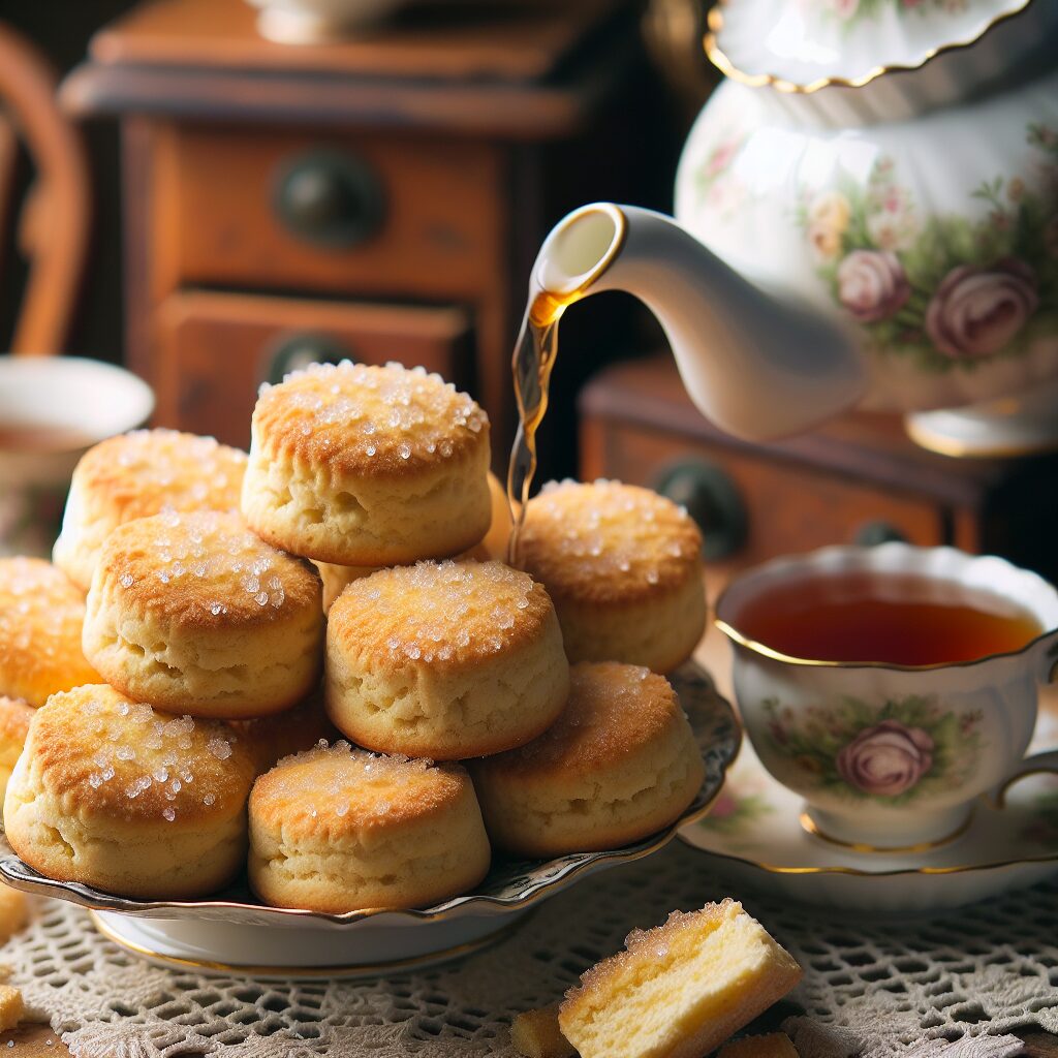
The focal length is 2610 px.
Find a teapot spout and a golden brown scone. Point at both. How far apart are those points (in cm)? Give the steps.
Teapot spout: at (710, 320), depth ≈ 70.1 cm
Golden brown scone: at (367, 466), depth ≈ 64.5 cm
Difference across the image ≈ 9.7 cm
Depth difference = 70.1 − 64.5 = 5.6 cm
Distance = √(difference across the image² + depth difference²) = √(9.7² + 5.6²) = 11.2 cm
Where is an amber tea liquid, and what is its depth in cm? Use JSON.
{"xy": [884, 620], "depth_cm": 71.2}
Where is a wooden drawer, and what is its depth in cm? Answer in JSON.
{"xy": [756, 493], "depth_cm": 91.4}
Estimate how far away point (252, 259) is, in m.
1.034
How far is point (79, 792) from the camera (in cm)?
61.5
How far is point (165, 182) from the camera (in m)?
1.033
